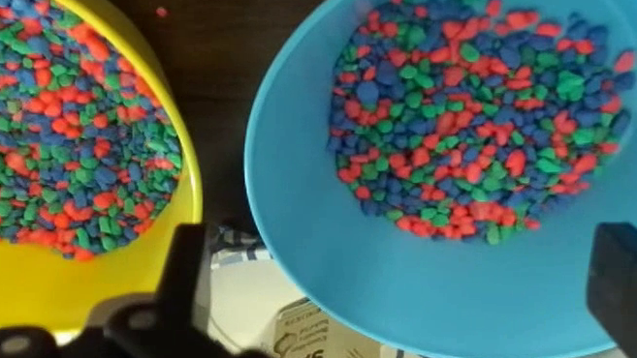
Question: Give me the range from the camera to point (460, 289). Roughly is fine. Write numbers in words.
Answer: thirty-one centimetres

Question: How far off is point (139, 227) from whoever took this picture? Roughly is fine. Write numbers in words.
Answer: thirty-one centimetres

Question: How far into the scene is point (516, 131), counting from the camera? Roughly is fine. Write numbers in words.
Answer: twenty-eight centimetres

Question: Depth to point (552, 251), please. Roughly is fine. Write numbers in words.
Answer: thirty centimetres

